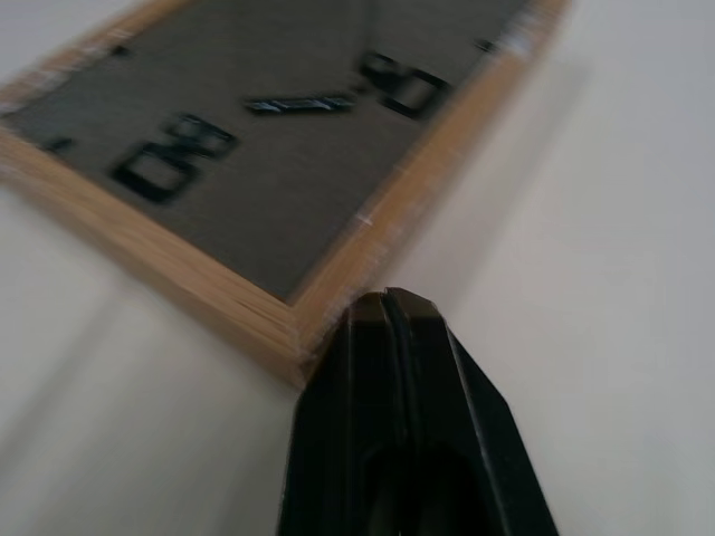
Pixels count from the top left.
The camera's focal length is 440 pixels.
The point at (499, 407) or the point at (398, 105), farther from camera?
the point at (398, 105)
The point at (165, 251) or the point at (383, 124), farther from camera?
the point at (383, 124)
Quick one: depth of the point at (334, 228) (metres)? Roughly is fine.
0.10 meters
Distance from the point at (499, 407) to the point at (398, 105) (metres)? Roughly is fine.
0.09 meters
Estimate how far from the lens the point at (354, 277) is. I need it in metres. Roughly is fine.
0.09 meters
